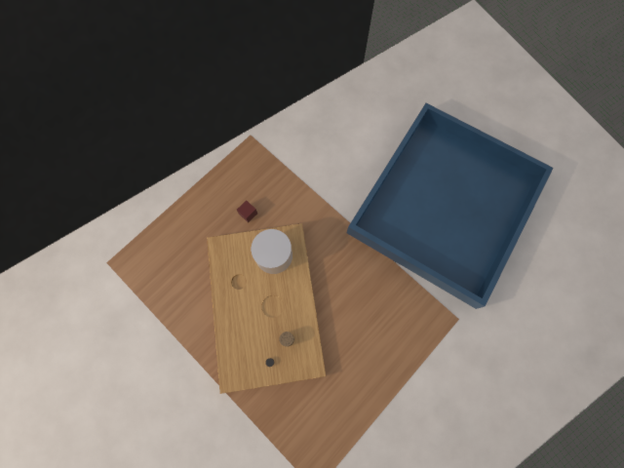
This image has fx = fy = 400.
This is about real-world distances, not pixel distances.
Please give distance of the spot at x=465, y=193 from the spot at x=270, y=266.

31.5cm

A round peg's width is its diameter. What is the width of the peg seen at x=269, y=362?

1.1cm

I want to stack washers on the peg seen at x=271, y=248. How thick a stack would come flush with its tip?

4.1cm

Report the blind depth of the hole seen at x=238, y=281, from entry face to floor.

0.6cm

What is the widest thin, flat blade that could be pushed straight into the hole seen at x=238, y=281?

2.1cm

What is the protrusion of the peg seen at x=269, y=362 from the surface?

0.6cm

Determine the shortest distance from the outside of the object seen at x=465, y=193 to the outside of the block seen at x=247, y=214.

13.5cm

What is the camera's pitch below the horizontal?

73°

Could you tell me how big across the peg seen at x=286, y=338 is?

1.8cm

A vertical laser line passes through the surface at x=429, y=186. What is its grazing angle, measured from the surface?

90°

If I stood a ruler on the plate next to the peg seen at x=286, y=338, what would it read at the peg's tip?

1.9cm

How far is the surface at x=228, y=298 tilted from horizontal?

0°

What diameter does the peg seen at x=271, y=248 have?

5.2cm

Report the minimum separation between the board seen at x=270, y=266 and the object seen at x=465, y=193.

6.2cm

